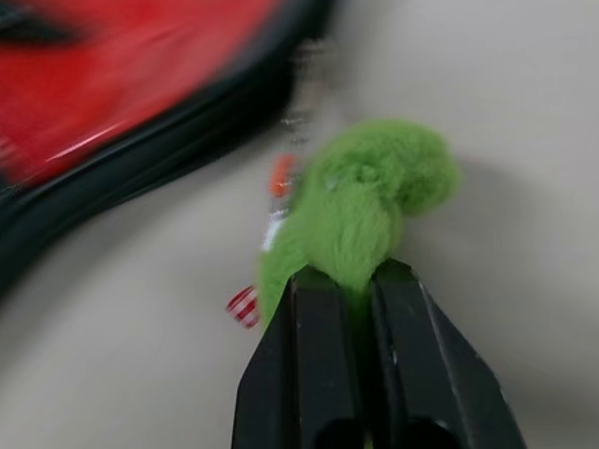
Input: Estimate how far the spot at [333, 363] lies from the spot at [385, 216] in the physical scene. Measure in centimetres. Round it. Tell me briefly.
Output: Around 3 cm, point to point.
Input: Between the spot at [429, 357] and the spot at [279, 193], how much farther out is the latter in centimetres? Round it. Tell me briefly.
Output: 5 cm farther.
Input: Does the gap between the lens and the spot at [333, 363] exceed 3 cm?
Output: Yes.
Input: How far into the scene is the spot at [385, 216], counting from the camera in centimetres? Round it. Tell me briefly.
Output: Estimated at 9 cm.
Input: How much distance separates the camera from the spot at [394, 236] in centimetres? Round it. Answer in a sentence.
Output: I'd say 9 cm.
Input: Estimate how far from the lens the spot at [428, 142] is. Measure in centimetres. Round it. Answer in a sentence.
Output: I'd say 10 cm.
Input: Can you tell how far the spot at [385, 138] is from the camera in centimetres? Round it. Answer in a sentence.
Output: The depth is 10 cm.
